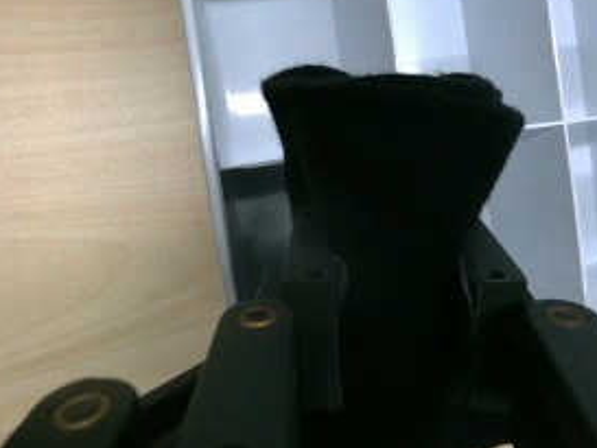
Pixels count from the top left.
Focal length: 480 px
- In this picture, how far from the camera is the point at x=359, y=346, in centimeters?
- About 9.0 cm
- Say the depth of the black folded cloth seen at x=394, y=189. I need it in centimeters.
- About 8.1 cm
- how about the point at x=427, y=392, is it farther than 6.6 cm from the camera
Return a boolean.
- True
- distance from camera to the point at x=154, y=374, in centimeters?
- About 19.1 cm
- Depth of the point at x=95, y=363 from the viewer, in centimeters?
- About 18.7 cm
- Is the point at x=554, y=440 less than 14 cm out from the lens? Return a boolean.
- True
